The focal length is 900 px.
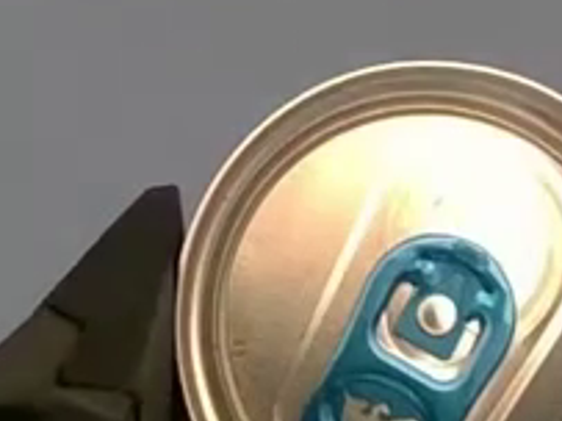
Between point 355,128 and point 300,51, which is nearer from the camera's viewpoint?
point 355,128

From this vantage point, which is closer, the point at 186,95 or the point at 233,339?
the point at 233,339

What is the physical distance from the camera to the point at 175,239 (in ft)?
0.316

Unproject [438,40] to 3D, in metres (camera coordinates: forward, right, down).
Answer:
(0.309, 0.056, -0.060)

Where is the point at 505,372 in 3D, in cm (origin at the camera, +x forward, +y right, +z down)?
(8.6, 2.1, 1.5)

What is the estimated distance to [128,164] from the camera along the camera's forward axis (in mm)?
295

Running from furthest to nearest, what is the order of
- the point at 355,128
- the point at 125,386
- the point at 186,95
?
the point at 186,95, the point at 355,128, the point at 125,386

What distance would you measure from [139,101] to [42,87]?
0.106 feet

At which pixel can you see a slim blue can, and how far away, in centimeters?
(433,333), 8.7 centimeters

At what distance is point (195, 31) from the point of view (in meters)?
0.308

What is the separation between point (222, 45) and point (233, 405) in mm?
233

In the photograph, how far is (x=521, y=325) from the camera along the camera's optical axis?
86 millimetres

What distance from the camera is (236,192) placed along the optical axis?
0.091m

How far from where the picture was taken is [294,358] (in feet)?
0.287

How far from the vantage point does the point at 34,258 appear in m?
0.287

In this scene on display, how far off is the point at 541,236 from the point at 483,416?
0.059 ft

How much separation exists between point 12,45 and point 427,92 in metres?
0.243

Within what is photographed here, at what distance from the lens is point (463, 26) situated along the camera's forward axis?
1.020ft
